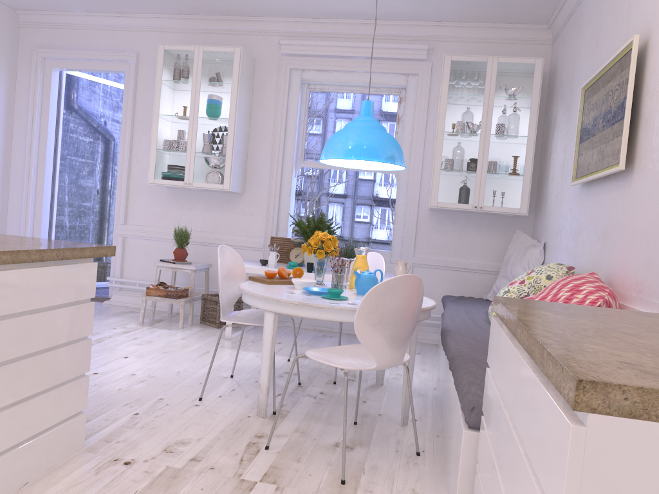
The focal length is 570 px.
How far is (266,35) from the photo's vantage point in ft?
18.1

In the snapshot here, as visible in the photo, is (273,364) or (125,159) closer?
(273,364)

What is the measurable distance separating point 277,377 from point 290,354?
0.44 meters

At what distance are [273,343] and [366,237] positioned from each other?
19.6 feet

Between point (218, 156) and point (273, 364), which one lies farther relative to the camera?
point (218, 156)

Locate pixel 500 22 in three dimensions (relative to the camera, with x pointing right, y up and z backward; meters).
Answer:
(1.52, 1.99, -5.07)

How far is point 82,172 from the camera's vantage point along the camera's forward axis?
6483 mm

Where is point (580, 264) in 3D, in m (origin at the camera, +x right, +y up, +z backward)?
(1.52, -0.10, -3.47)

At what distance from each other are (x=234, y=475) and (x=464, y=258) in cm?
350

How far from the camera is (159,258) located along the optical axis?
578 cm

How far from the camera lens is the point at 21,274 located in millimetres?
1924

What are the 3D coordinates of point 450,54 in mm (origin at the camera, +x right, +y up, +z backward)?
(1033, 1636, -4859)

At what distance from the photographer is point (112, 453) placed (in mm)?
2354

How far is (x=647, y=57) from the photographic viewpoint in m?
2.65

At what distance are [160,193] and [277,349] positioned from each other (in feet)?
7.43

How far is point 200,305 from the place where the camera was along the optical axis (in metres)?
5.71

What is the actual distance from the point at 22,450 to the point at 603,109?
312cm

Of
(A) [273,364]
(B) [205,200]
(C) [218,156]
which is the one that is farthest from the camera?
(B) [205,200]

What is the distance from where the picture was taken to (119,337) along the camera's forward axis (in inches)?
174

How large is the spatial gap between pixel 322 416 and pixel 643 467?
2380mm

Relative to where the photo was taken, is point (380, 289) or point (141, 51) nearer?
point (380, 289)

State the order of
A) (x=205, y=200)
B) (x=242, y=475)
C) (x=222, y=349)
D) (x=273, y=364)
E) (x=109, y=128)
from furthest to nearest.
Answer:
(x=109, y=128) > (x=205, y=200) > (x=222, y=349) > (x=273, y=364) > (x=242, y=475)

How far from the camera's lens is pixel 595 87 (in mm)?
3261
